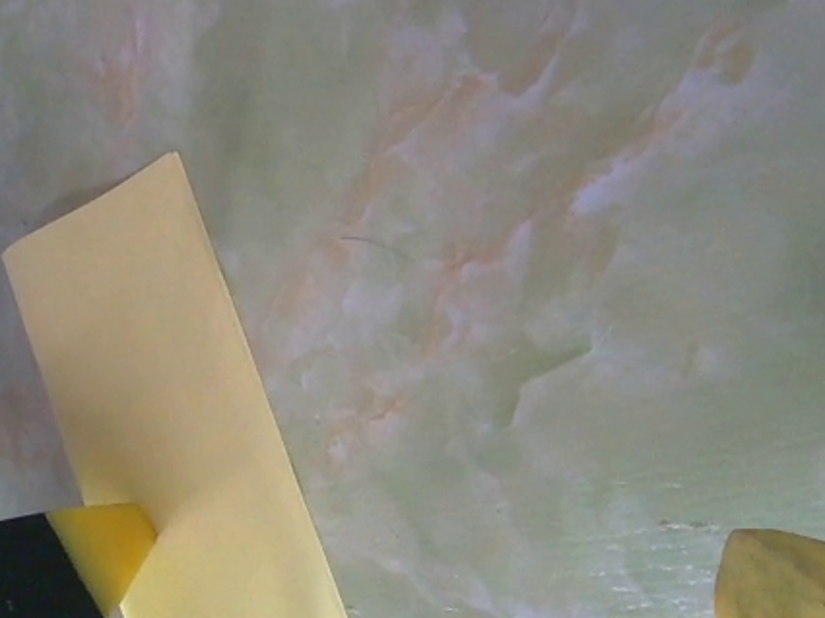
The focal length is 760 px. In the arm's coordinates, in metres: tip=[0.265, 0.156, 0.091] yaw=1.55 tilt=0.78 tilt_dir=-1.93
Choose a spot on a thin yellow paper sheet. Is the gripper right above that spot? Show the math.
Thin yellow paper sheet: pixel (233, 609)
Spot straight below the gripper: (617, 402)
Gap right in the picture ≈ -0.123 m
Gap up in the picture ≈ -0.101 m
Picture right, in the arm's axes = (cos(yaw), sin(yaw)) = (cos(1.55), sin(1.55)) = (0.021, 1.000)
Picture up, in the arm's axes = (-sin(yaw), cos(yaw)) = (-1.000, 0.021)
Move = gap right × picture right + gap up × picture up = -0.123 × (0.021, 1.000) + (-0.101) × (-1.000, 0.021) = (0.098, -0.125) m
Target = tip + move = (0.265, 0.156) + (0.098, -0.125) = (0.363, 0.031) m
Distance to move = √(0.098² + (-0.125)²) = 0.159 m
Lined up (within 0.02 m)? 0.159 ≥ 0.02, so no
